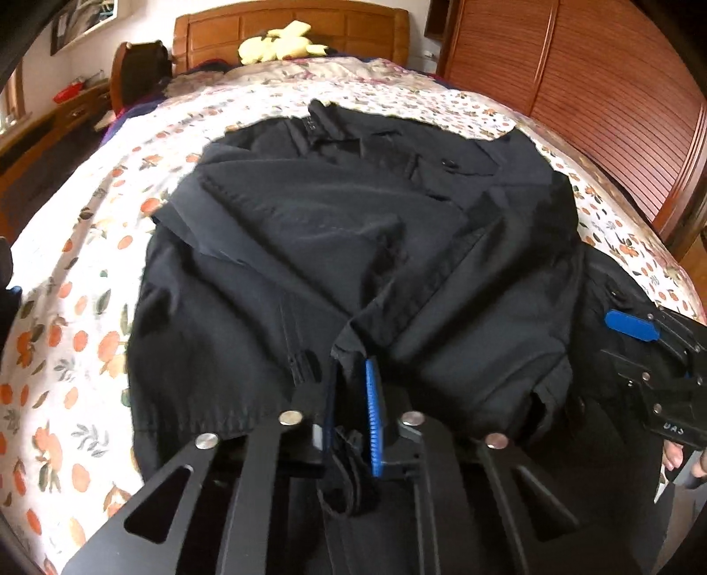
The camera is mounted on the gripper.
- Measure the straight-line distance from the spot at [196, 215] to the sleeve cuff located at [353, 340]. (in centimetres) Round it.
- They're about 15 centimetres apart.
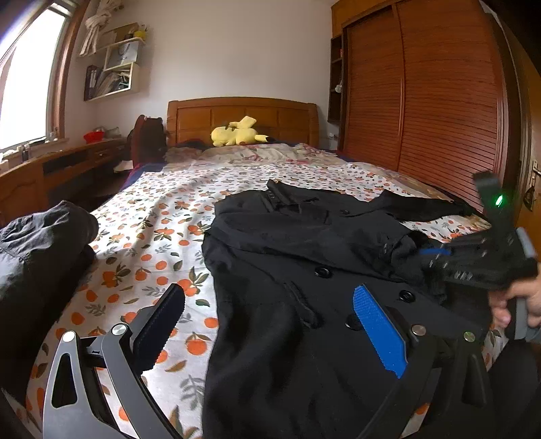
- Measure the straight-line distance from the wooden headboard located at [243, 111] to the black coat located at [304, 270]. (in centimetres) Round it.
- They're about 187 centimetres apart.
